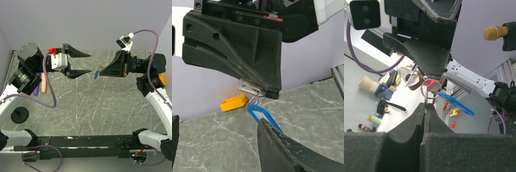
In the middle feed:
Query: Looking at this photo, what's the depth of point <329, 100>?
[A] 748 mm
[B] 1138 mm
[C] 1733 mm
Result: [A] 748 mm
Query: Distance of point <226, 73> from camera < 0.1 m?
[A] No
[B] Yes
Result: [A] No
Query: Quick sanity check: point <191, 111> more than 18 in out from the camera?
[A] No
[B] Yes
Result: [B] Yes
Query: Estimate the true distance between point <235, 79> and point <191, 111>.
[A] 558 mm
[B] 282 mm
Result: [B] 282 mm
